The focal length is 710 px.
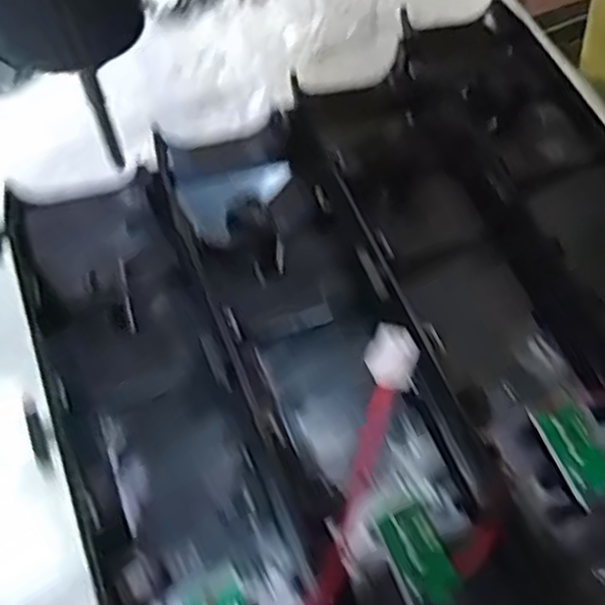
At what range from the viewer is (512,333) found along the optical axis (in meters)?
0.23

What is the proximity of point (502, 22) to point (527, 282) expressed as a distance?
114mm

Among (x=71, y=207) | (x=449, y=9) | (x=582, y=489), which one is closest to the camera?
(x=582, y=489)

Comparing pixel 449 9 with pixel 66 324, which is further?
pixel 449 9

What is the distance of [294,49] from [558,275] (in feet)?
0.50

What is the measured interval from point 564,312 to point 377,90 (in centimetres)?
11.5

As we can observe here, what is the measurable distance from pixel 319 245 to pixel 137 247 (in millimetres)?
64

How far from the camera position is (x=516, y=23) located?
27.9 centimetres

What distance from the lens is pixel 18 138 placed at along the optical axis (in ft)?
1.01

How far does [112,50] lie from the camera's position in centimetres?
16.4

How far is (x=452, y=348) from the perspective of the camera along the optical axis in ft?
0.77

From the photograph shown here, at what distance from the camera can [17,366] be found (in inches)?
10.07

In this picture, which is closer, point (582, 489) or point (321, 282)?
point (582, 489)

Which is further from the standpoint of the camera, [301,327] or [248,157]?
[248,157]

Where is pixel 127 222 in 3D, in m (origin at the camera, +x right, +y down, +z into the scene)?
(-0.060, -0.028, 0.265)

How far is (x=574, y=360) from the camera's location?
0.22 meters

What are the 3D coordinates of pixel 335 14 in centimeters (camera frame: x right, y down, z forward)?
(1.6, -12.6, 31.4)

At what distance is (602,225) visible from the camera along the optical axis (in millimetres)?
237

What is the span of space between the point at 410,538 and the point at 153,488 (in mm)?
81

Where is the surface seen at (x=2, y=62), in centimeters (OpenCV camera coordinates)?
(-11.9, -9.7, 31.2)

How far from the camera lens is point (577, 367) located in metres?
0.22

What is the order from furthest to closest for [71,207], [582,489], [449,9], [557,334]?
[449,9] → [71,207] → [557,334] → [582,489]

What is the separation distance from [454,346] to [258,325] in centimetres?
6.5
